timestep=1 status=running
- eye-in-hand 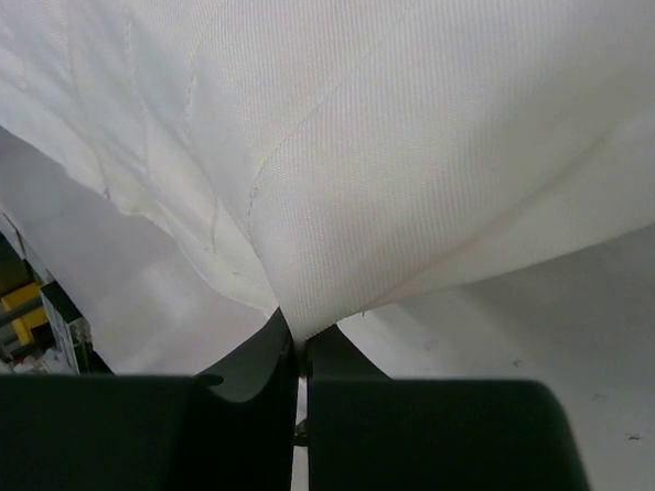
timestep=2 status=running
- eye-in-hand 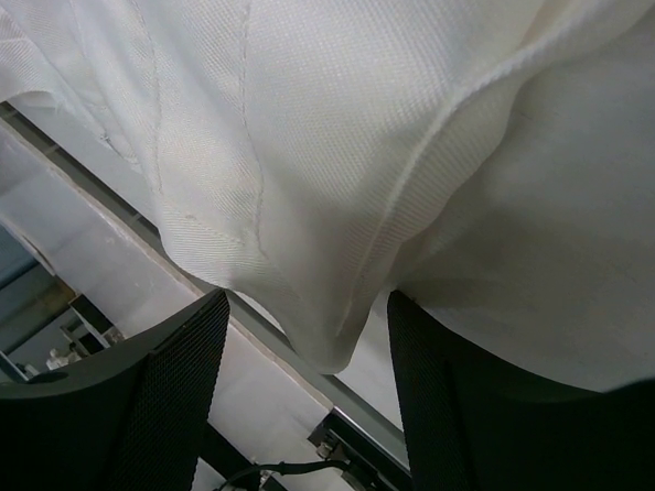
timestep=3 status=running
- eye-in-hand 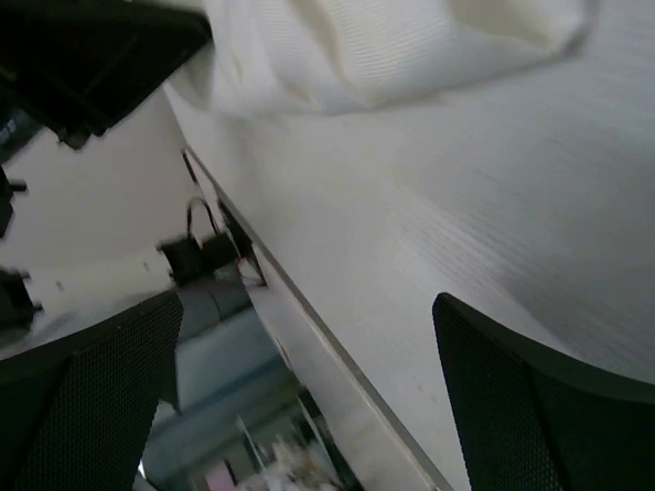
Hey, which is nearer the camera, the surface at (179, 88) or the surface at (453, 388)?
surface at (453, 388)
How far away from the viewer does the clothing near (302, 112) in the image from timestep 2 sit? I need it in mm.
93
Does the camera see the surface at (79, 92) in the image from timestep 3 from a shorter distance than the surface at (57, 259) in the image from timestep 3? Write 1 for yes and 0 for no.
1
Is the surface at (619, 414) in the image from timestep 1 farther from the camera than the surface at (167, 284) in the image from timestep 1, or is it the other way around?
surface at (167, 284) in the image from timestep 1
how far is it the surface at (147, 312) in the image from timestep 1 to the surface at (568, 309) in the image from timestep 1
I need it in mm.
461
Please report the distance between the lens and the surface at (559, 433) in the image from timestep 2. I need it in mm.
46
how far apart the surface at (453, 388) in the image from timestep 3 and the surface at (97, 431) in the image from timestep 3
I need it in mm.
95
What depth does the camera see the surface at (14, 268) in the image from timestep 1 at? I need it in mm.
4071
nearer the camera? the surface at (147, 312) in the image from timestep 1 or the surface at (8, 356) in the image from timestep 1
surface at (147, 312) in the image from timestep 1
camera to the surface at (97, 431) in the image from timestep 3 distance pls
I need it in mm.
94
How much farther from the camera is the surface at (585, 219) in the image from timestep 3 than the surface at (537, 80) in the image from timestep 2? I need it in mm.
34
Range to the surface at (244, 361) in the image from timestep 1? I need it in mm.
86
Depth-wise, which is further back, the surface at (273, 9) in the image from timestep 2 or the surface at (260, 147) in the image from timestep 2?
surface at (260, 147) in the image from timestep 2
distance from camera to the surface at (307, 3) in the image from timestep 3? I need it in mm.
139
